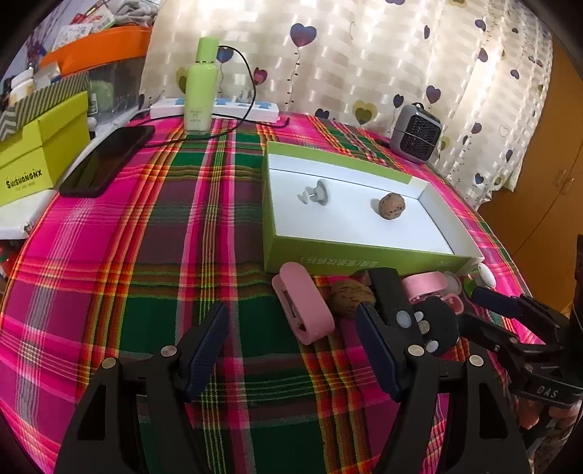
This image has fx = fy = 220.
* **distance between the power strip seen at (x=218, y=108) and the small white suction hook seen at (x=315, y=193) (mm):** 276
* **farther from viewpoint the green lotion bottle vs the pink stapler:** green lotion bottle
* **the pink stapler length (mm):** 48
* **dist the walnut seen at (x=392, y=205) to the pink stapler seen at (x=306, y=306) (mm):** 165
